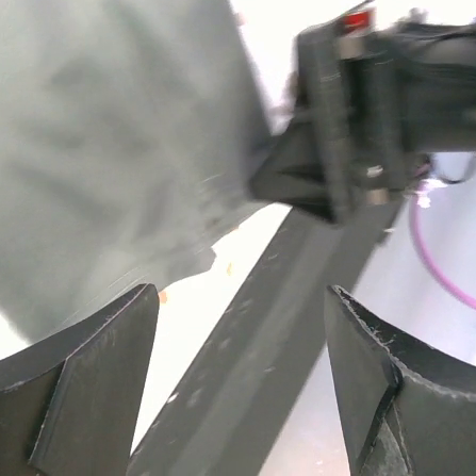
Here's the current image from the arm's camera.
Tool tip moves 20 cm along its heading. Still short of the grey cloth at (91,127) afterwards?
No.
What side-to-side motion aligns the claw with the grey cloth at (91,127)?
Left: 7.9 cm.
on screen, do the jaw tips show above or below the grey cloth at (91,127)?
Below.
